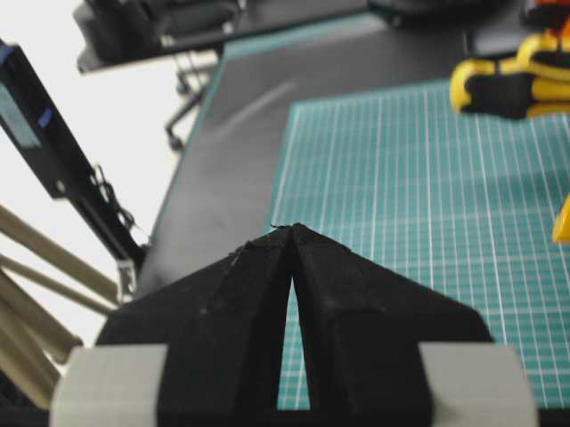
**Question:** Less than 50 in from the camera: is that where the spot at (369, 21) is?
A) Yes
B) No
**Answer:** A

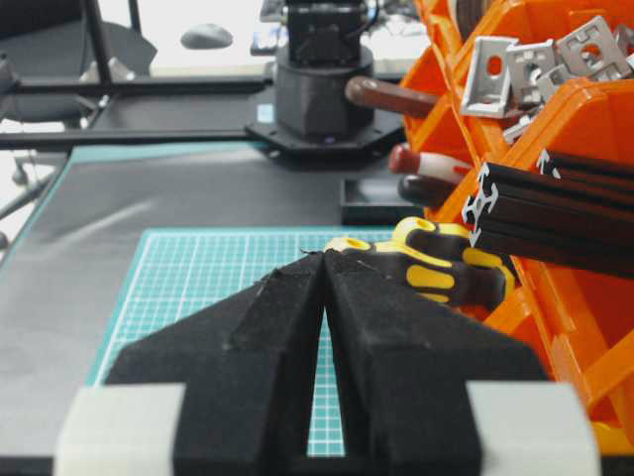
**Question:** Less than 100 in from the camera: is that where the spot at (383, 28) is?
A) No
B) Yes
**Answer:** B

